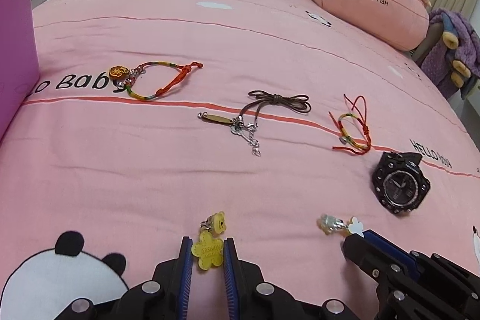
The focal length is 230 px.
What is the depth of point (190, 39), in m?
0.267
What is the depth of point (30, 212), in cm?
11.9
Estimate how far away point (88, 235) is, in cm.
12.0
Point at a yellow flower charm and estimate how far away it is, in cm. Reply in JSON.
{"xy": [207, 252], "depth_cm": 12.4}
